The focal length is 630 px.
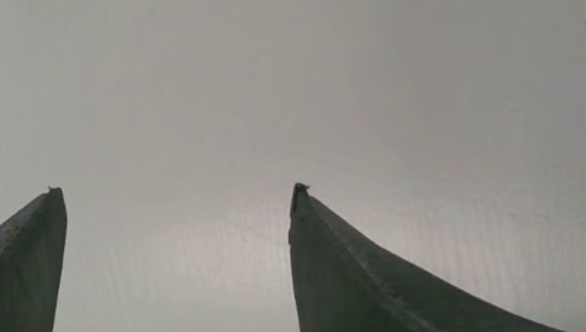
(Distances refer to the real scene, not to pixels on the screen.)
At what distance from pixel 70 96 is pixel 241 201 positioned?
0.403ft

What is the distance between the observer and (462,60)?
0.288 m

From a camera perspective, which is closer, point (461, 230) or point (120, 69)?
point (461, 230)

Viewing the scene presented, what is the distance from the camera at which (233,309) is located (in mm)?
361

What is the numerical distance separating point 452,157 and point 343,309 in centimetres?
21.0

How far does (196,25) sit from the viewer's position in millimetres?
324

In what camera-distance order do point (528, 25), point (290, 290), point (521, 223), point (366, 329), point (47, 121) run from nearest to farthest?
1. point (366, 329)
2. point (528, 25)
3. point (521, 223)
4. point (290, 290)
5. point (47, 121)

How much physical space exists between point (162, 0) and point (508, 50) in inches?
6.68

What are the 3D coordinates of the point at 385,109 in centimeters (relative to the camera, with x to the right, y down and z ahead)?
(4.1, -2.7, 30.4)

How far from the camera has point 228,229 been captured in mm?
348

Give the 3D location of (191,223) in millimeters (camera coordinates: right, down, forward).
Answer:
(-58, 33, 356)

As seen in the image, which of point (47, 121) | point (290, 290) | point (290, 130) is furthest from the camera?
point (47, 121)

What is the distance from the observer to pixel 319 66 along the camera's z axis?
0.309 meters

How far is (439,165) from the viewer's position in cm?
30.3

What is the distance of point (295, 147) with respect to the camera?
0.324m

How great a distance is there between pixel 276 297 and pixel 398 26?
0.157 metres

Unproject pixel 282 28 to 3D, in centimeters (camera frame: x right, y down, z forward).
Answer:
(-0.6, -6.8, 31.0)

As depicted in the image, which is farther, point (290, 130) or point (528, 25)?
point (290, 130)

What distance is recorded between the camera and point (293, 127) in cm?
32.1

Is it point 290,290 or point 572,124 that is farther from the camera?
point 290,290

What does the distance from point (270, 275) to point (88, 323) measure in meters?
0.140

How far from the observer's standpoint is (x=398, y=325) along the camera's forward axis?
0.263 feet

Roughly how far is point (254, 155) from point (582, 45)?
0.154 metres
